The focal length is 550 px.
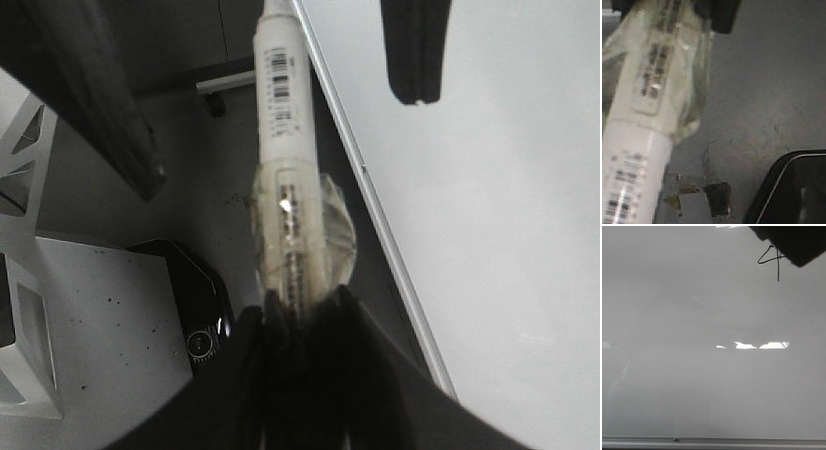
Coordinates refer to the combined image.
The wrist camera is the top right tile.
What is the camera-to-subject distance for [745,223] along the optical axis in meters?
1.101

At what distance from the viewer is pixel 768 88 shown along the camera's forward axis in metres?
1.217

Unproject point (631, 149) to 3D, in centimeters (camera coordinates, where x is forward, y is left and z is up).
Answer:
(10.5, 1.6, -0.7)

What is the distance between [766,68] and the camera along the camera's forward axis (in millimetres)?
1232

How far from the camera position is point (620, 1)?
0.447 feet

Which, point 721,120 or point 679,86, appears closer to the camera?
point 679,86

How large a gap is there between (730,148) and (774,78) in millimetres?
185

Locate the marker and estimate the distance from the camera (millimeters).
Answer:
(632,188), 103 millimeters

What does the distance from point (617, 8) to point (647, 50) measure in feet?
0.086

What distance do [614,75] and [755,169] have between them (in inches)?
41.41

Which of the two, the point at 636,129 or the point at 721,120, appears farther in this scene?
the point at 721,120

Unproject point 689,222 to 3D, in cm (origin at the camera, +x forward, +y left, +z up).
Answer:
(112.4, 5.0, -22.4)

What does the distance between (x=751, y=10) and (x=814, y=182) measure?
119.2 centimetres

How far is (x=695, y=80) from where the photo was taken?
0.126 meters

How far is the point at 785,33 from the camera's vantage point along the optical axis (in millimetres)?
1259

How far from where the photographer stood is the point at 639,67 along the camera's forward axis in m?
0.117

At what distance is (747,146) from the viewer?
117.5cm
